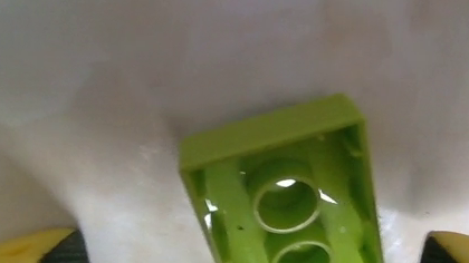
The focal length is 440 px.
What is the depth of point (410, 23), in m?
0.081
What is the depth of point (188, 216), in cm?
9.3
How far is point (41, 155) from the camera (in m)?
0.082
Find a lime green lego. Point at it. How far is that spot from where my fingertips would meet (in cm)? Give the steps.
Where the fingertips would meet: at (252, 250), depth ~ 9.4 cm
Lime green lego: at (312, 247), depth ~ 9.2 cm
Forward = object depth - fingertip depth = 9.2 - 9.4 = -0.2 cm
Right of the fingertips ~ 1.3 cm
Down from the fingertips ~ -0.1 cm
Straight-line distance = sqrt(forward**2 + right**2 + down**2) = sqrt((-0.2)**2 + 1.3**2 + (-0.1)**2) = 1.3 cm
